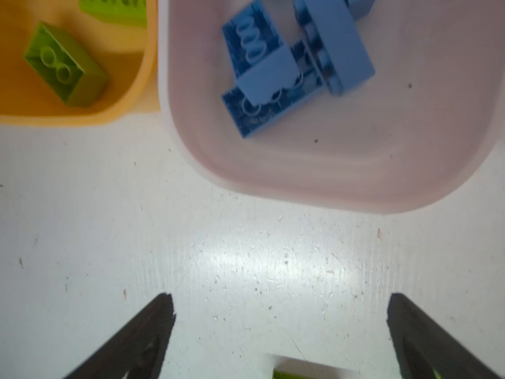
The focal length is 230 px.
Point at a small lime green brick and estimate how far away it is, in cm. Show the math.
Location: (56, 56)
Opposite edges: (45, 82), (82, 48)
Apparent size = sqrt((82 - 45)^2 + (82 - 48)^2) = 50 px
True size ≈ 3.7 cm
Depth = focal length * true size / apparent size = 230 * 3.7 / 50 = 17.0 cm
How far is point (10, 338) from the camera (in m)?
0.270
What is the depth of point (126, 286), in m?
0.231
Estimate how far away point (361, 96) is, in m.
0.166
